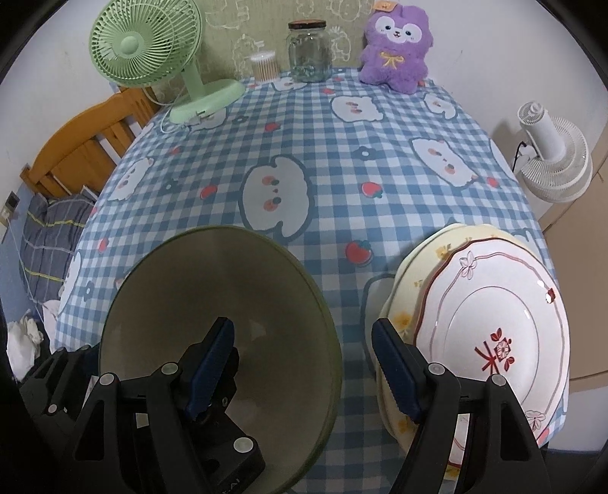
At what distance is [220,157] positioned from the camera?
28.2 centimetres

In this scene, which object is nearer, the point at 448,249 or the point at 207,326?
the point at 207,326

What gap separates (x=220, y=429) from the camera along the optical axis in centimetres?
6.3

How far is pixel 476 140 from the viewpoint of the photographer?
269mm

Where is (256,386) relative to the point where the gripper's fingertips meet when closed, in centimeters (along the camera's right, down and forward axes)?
(-2.7, 3.3, -1.3)

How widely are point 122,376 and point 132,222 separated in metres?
0.236

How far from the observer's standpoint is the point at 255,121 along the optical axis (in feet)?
1.036

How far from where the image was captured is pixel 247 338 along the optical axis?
129 millimetres

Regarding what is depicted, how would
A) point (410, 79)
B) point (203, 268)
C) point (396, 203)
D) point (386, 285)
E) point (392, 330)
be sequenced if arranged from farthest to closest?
point (410, 79) > point (396, 203) > point (386, 285) > point (203, 268) > point (392, 330)

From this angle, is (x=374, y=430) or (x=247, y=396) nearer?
(x=247, y=396)

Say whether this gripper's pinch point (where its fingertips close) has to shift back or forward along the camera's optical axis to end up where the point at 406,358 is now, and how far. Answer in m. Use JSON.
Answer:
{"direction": "back", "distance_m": 0.050}

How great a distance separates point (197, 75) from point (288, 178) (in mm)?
343

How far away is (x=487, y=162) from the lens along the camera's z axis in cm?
24.6

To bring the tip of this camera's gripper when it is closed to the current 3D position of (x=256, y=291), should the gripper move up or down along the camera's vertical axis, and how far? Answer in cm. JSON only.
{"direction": "up", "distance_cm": 2.1}

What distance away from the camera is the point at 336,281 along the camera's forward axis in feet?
0.636

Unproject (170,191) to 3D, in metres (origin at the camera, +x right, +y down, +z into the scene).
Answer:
(-0.176, -0.093, 0.266)

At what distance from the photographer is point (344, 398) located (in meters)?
0.153

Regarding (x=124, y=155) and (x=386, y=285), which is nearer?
(x=386, y=285)

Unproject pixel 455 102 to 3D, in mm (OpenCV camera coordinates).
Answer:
(323, -337, 329)

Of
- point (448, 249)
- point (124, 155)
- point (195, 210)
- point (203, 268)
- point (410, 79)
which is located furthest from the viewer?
point (124, 155)

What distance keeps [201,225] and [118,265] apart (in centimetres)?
12.7

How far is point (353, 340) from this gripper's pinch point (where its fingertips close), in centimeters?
6.2

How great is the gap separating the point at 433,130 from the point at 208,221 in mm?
348

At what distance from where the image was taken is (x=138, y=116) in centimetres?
42.5

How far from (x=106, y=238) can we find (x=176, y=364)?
0.297 m

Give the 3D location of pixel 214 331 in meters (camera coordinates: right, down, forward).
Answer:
(-0.038, 0.031, 0.094)

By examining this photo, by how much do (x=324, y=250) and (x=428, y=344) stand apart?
0.394 feet
